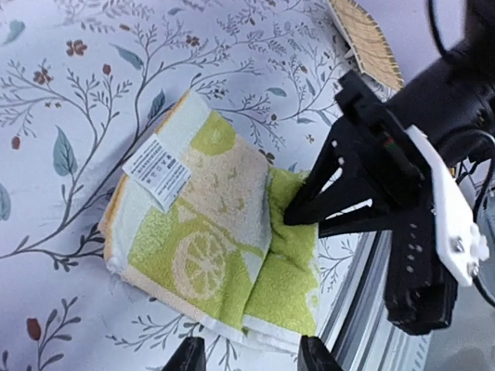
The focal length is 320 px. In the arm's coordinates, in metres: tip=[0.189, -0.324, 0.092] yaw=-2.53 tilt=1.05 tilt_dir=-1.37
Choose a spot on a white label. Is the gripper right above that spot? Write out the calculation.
White label: pixel (152, 166)
Where the gripper would land: (164, 342)
Error right in the image: about -0.024 m
Error up in the image: about 0.091 m
Image right, in the arm's axes = (cos(yaw), sin(yaw)) = (cos(-2.53), sin(-2.53)) = (-0.819, -0.574)
Image up, in the arm's axes = (-sin(yaw), cos(yaw)) = (0.574, -0.819)
Move = error right * image right + error up * image up = -0.024 * (-0.819, -0.574) + 0.091 * (0.574, -0.819) = (0.072, -0.061) m
New position = tip + move = (0.189, -0.324) + (0.072, -0.061) = (0.261, -0.385) m
Length of the move = sqrt(0.072^2 + (-0.061)^2) = 0.094 m
Lined up (within 0.02 m)? 0.094 >= 0.02, so no
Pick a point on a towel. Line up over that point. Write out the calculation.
Towel: pixel (214, 255)
Where the gripper would land: (164, 342)
Error right in the image: about 0.021 m
Error up in the image: about 0.051 m
Image right, in the arm's axes = (cos(yaw), sin(yaw)) = (cos(-2.53), sin(-2.53)) = (-0.819, -0.574)
Image up, in the arm's axes = (-sin(yaw), cos(yaw)) = (0.574, -0.819)
Move = error right * image right + error up * image up = 0.021 * (-0.819, -0.574) + 0.051 * (0.574, -0.819) = (0.012, -0.054) m
New position = tip + move = (0.189, -0.324) + (0.012, -0.054) = (0.201, -0.378) m
Length of the move = sqrt(0.012^2 + (-0.054)^2) = 0.055 m
Lined up to begin with (within 0.02 m)? 0.055 >= 0.02, so no
